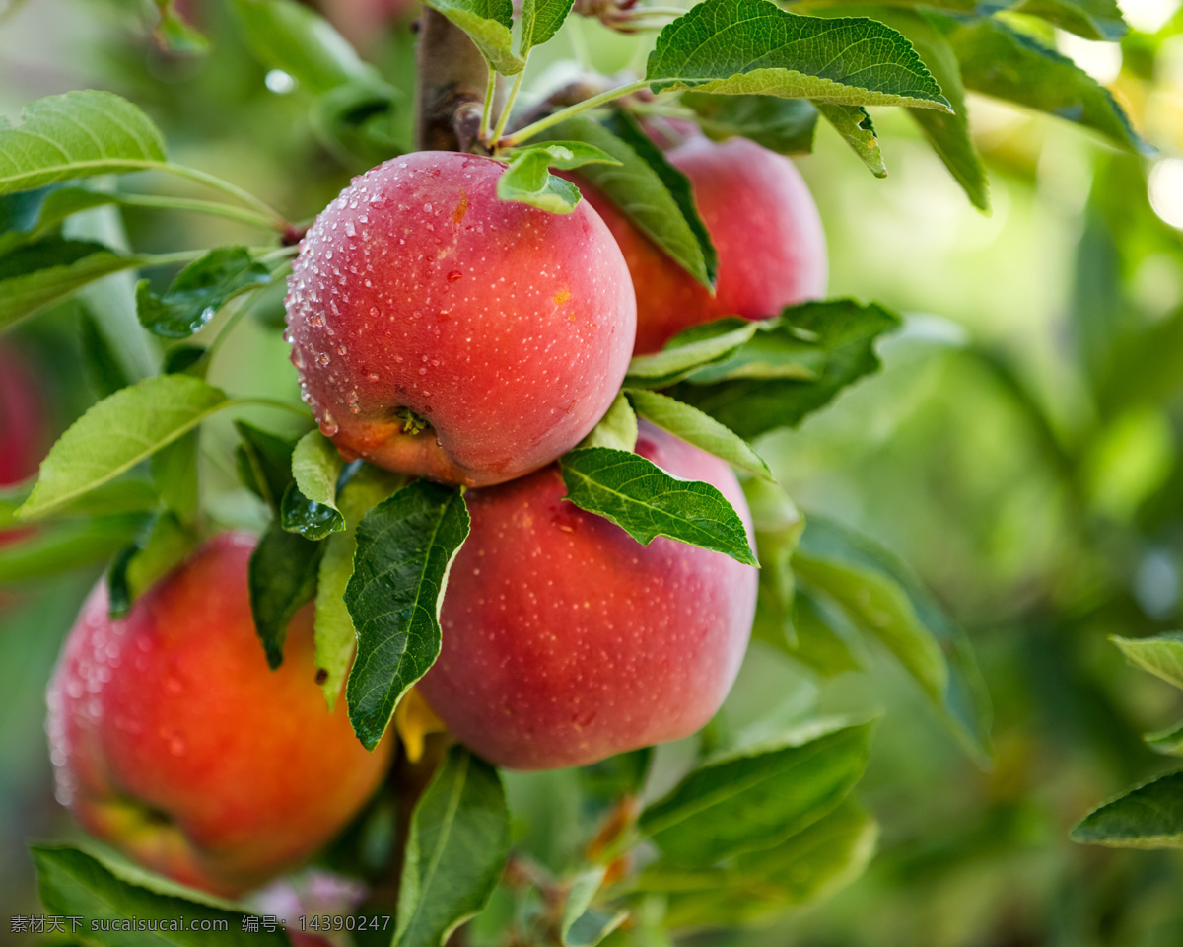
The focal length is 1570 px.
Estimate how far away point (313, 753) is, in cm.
39.1
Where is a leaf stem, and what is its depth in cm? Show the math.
Location: (199, 207)
Edge pixels: (118, 195), (273, 220)
Apparent size = √((273 − 118)² + (220 − 195)²) = 157 px
True size ≈ 3.7 cm
Distance = focal length × true size / apparent size = 1570 × 3.7 / 157 = 37.0 cm
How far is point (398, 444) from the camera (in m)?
0.319
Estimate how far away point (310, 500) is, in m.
0.315
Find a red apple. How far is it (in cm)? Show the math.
Location: (201, 733)
Edge pixels: (91, 594), (304, 857)
Apparent size = √((304 − 91)² + (857 − 594)²) = 338 px
True size ≈ 8.4 cm
Distance = focal length × true size / apparent size = 1570 × 8.4 / 338 = 39.0 cm
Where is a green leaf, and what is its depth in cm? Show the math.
Location: (400, 597)
Edge pixels: (365, 744), (426, 480)
Apparent size = √((426 − 365)² + (744 − 480)²) = 271 px
True size ≈ 5.3 cm
Distance = focal length × true size / apparent size = 1570 × 5.3 / 271 = 30.7 cm
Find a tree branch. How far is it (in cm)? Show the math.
Location: (448, 85)
Edge pixels: (442, 13), (451, 150)
Apparent size = √((451 − 442)² + (150 − 13)²) = 137 px
True size ≈ 3.1 cm
Distance = focal length × true size / apparent size = 1570 × 3.1 / 137 = 35.5 cm
